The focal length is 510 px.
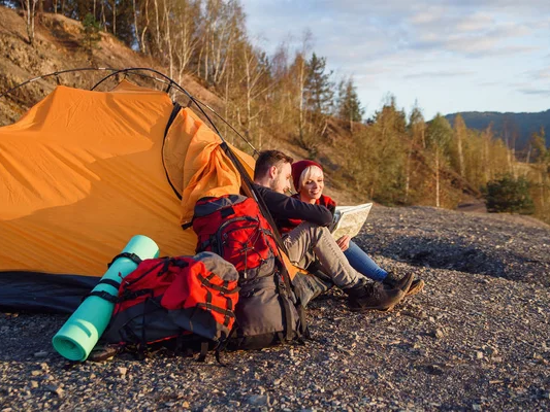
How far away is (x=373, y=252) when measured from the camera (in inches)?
381

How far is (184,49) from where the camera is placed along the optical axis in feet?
83.0

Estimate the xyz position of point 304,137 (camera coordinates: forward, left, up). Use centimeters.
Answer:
(3942, -230, 527)

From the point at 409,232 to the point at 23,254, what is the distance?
7.97 m

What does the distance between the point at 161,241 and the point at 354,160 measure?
28.2 m

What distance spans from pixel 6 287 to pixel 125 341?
1.91m

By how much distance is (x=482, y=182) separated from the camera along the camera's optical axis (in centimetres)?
5278

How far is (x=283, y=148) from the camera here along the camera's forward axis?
35.9m

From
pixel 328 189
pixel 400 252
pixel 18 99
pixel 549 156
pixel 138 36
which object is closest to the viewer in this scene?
pixel 400 252

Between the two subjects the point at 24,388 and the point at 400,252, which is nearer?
the point at 24,388

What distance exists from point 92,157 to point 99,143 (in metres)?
0.20

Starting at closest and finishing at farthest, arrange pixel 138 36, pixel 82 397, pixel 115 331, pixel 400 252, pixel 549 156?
pixel 82 397 → pixel 115 331 → pixel 400 252 → pixel 138 36 → pixel 549 156

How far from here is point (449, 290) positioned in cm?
615

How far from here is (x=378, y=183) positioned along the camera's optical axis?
32.4 m

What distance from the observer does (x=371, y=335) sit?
443cm

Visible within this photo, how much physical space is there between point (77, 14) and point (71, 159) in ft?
121

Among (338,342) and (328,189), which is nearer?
(338,342)

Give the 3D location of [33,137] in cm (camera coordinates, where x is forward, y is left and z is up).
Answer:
(537, 251, 71)

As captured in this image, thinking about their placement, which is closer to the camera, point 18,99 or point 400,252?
point 400,252

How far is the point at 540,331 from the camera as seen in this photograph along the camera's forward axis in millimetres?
4946

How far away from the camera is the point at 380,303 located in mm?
4905

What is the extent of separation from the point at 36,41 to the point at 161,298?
2808 cm

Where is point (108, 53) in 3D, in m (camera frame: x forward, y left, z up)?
(32.63, 10.52, 9.70)
